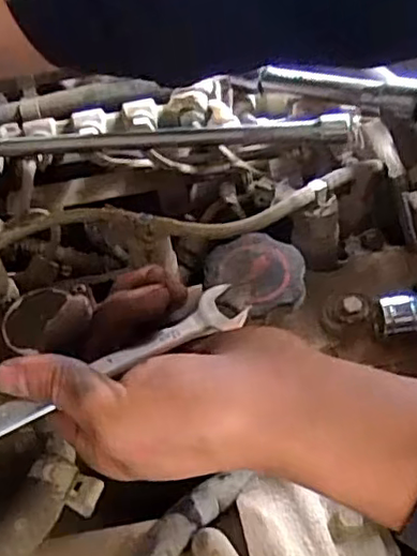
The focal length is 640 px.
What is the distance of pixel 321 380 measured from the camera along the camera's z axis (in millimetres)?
237

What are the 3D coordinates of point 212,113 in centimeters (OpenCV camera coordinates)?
(0.2, -10.9, 45.2)

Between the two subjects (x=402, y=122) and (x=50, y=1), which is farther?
(x=402, y=122)

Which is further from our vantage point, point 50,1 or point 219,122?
point 219,122

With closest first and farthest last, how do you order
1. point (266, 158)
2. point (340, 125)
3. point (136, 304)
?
point (136, 304), point (340, 125), point (266, 158)

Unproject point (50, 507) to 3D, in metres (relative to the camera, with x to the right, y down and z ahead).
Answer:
(-0.077, 0.112, 0.296)

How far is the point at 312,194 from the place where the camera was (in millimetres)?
398

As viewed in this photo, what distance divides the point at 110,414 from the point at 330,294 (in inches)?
7.54

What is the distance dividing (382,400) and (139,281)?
11.0cm

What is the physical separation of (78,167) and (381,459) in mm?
335

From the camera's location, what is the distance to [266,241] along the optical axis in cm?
37.3

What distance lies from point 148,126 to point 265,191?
0.104 meters

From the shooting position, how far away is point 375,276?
38.6cm

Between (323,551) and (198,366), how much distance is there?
0.142m

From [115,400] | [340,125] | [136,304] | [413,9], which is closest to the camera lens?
[115,400]

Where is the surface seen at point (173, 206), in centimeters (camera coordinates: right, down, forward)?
(-2.7, -5.2, 48.7)

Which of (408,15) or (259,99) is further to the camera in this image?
(259,99)

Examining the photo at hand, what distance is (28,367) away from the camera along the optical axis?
0.252 meters

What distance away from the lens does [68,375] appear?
24.6 cm

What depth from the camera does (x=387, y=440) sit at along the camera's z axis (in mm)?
222

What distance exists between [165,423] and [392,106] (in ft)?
0.931

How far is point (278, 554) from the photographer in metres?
0.298

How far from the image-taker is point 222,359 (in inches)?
9.37
